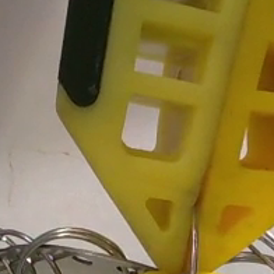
The estimated depth of the point at (255, 224) from the camera is 0.091 m.
The 3D distance between the point at (255, 224) and the point at (13, 144) comes to 0.275 m.
The camera is separated from the point at (215, 48) by 0.079 m.
